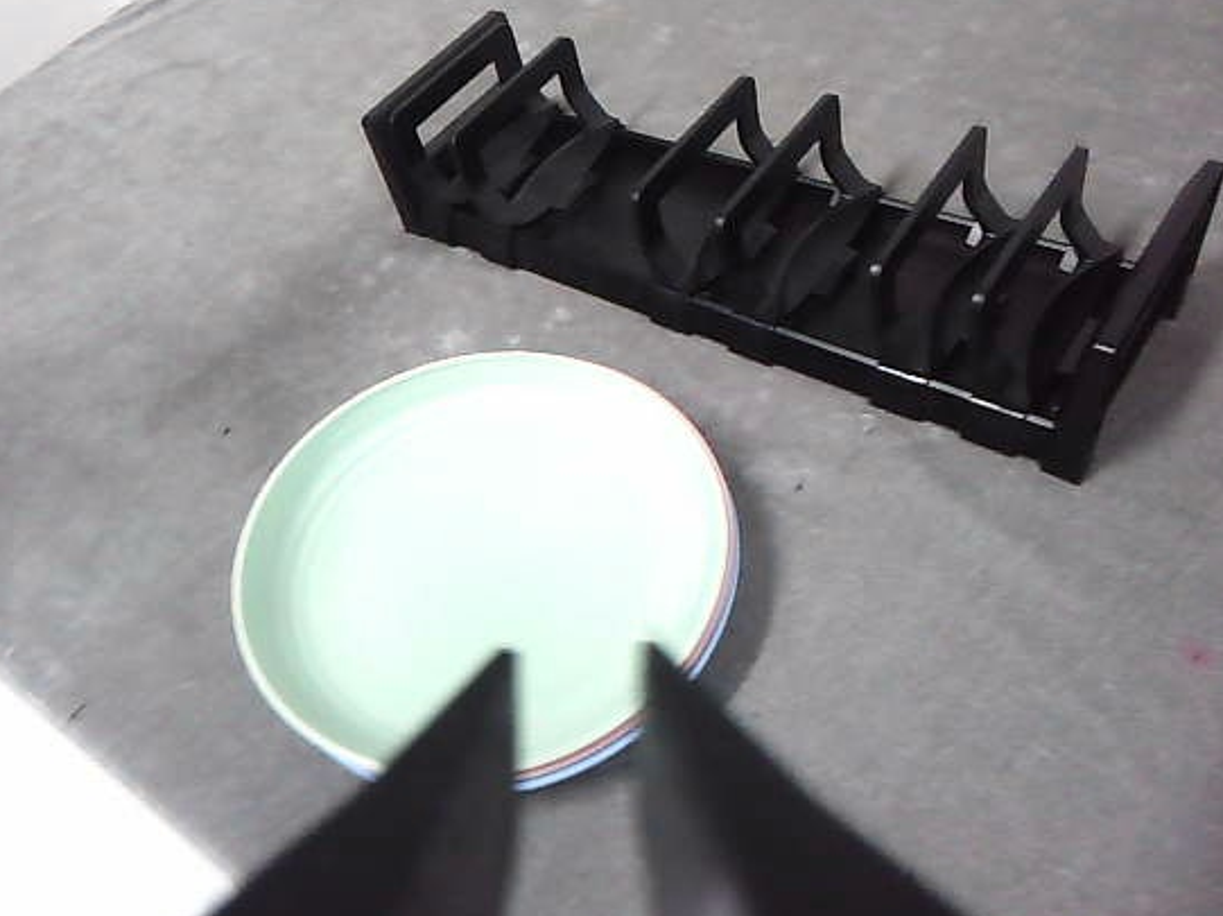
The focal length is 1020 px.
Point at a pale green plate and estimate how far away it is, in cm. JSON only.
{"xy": [523, 500], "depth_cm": 46.1}
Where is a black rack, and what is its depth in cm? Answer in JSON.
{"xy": [975, 324], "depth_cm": 40.2}
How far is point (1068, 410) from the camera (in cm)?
39.6
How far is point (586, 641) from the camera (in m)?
0.410
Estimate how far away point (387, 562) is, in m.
0.452
